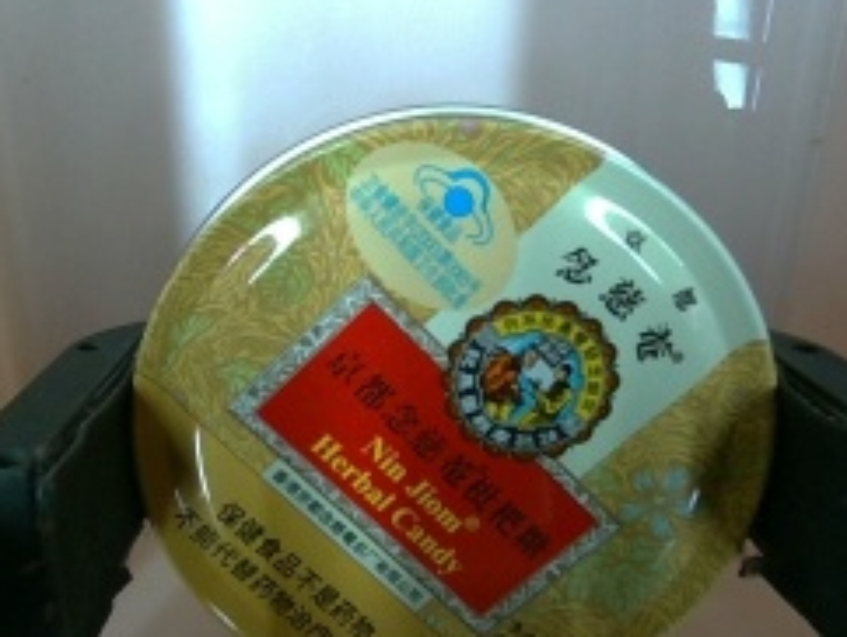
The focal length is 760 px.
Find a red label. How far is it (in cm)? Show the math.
Location: (477, 512)
Endpoints: (312, 354), (535, 572)
Apparent size = √((535 − 312)² + (572 − 354)²) = 312 px
Actual size ≈ 3.1 cm
Depth = focal length × actual size / apparent size = 760 × 3.1 / 312 = 7.6 cm
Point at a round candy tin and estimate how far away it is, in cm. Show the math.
Location: (456, 365)
Endpoints: (138, 407), (771, 407)
Apparent size = 771 − 138 = 633 px
Actual size ≈ 6.2 cm
Depth = focal length × actual size / apparent size = 760 × 6.2 / 633 = 7.4 cm
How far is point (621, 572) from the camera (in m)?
0.07
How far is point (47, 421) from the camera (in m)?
0.07
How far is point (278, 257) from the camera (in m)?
0.07
